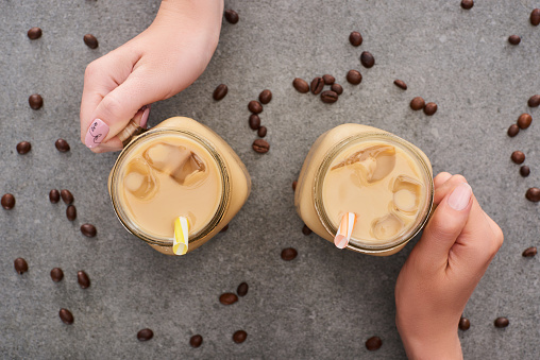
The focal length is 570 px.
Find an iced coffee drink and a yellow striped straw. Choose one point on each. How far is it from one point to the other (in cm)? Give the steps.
Iced coffee drink: at (178, 184), depth ~ 34.8 cm
Yellow striped straw: at (181, 236), depth ~ 33.5 cm
Offset in the image plane ~ 3.1 cm
Depth offset = 34.8 - 33.5 = 1.3 cm
Distance = sqrt(offset in the image plane**2 + depth offset**2) = sqrt(3.1**2 + 1.3**2) = 3.4 cm
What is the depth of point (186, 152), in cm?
35.0
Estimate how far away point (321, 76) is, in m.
0.46
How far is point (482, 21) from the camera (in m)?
0.46
